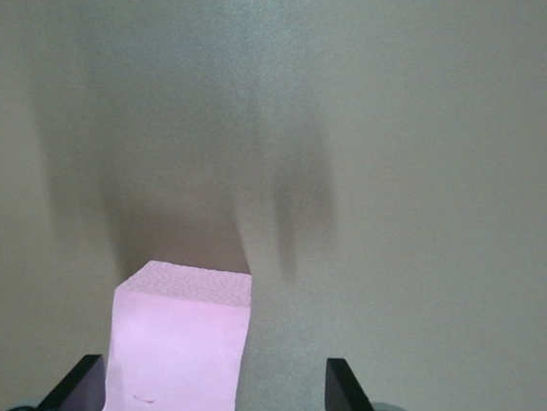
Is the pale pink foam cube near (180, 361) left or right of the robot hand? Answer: Left, judging by the image.
